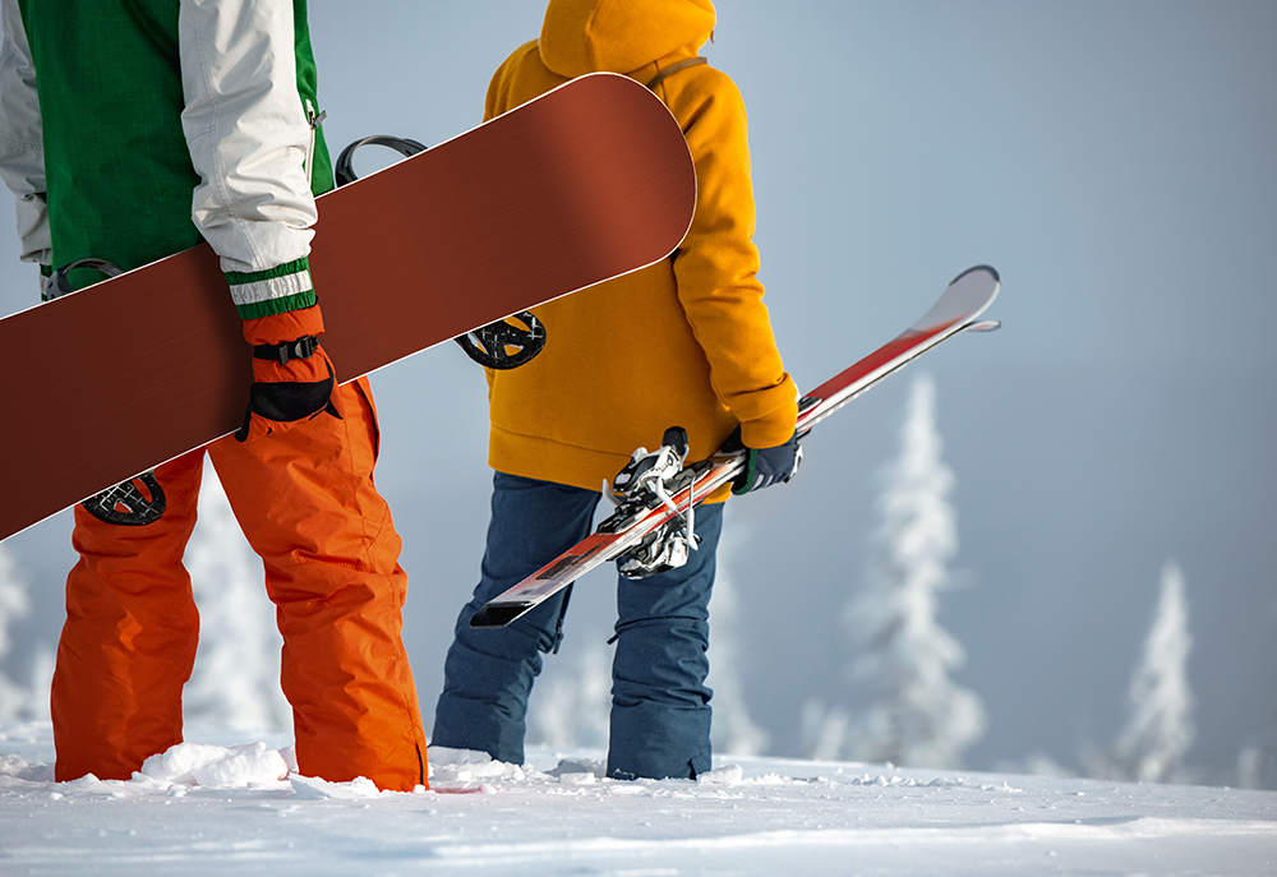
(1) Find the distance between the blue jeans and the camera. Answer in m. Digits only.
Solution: 2.73
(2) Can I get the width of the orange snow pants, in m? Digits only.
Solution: 0.60
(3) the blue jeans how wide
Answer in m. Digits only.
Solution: 0.54
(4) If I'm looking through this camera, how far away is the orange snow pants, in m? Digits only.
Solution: 2.27
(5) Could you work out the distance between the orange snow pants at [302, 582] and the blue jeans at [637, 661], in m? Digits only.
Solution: 0.75
